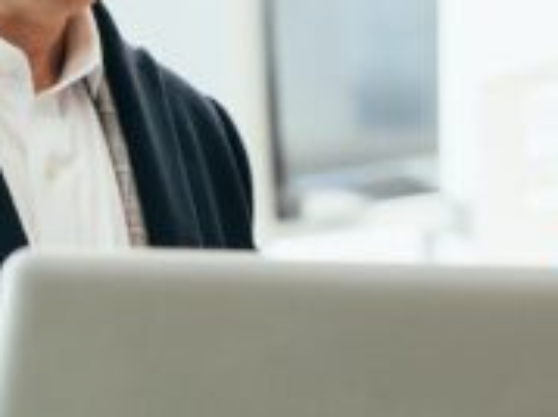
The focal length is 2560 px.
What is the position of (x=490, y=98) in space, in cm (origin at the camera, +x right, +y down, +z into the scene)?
(35, -18, 424)

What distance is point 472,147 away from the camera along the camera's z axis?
14.2ft

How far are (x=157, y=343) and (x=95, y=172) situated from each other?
723 mm

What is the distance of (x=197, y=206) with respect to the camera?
6.12 ft

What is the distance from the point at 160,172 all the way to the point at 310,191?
11.0 feet

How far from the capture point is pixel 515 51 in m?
4.17

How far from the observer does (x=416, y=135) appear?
4.64m

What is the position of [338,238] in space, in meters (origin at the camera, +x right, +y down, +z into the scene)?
(0.12, 0.06, 5.03)

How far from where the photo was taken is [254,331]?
1.05m

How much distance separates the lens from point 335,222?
197 inches

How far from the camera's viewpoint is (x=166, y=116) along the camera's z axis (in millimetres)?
1865

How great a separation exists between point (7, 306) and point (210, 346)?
0.09 metres

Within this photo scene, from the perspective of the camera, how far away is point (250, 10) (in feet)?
17.3

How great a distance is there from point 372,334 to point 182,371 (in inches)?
3.2

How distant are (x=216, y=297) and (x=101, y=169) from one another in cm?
74

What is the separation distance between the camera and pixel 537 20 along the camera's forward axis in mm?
4084

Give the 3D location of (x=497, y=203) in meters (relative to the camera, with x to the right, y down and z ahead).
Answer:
(0.36, -0.01, 4.23)
